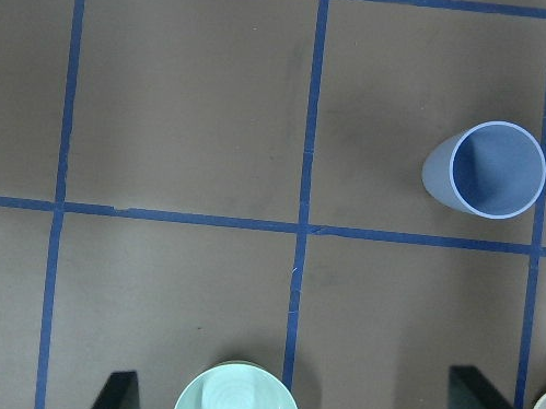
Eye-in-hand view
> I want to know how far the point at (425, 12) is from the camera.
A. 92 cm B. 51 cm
B
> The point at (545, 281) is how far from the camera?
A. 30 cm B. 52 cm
B
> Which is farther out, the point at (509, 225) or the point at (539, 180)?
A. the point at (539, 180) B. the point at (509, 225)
B
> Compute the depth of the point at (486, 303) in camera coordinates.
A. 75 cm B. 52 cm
B
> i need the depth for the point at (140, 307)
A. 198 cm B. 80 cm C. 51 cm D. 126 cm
C
